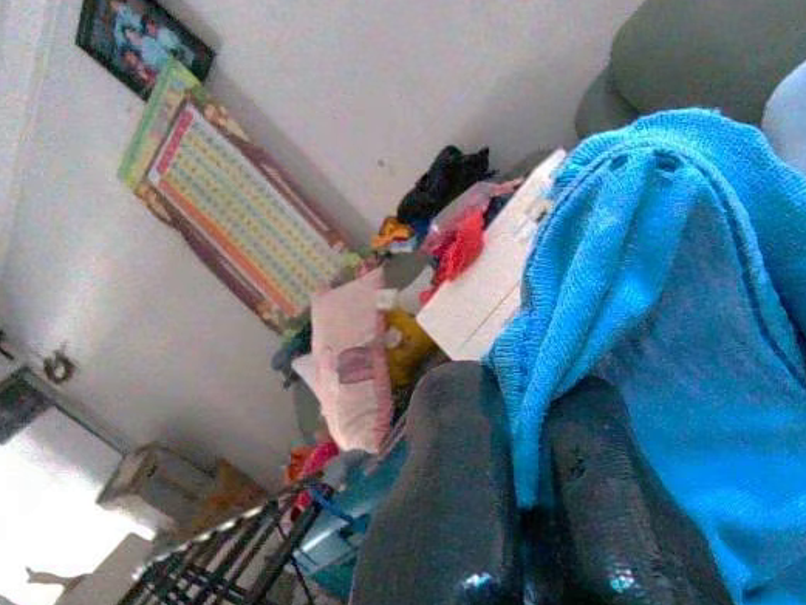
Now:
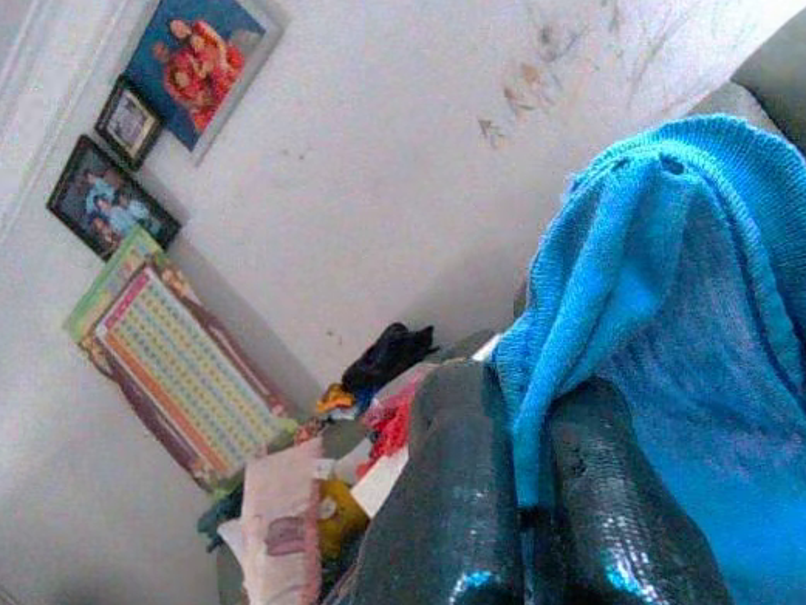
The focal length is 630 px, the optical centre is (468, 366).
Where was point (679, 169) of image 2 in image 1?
on the gripper
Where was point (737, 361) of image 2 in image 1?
moved
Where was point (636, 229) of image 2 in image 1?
on the gripper
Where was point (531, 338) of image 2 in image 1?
on the gripper
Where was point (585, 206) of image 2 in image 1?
on the gripper
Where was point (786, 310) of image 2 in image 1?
on the gripper
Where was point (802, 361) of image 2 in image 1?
on the gripper
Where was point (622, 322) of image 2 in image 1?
on the gripper
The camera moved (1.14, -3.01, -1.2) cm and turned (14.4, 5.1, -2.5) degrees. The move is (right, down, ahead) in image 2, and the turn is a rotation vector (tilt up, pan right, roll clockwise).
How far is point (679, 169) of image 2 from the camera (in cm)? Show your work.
In image 1: it moves with the camera, so can't triangulate
Estimated depth ≈ 9.2 cm
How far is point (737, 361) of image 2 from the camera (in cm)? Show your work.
In image 1: it moved, so can't triangulate
Estimated depth ≈ 10.8 cm
